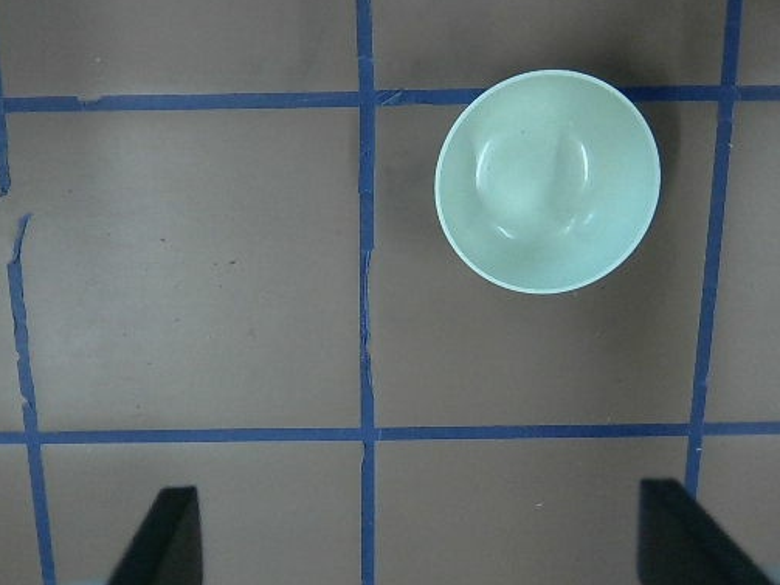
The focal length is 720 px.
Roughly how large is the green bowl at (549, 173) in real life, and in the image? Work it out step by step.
True size ≈ 13.2 cm
Edge pixels: (436, 181), (659, 181)
Apparent size = 659 − 436 = 223 px
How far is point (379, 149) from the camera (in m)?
0.479
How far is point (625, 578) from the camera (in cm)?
54.7
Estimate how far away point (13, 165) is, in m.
0.481
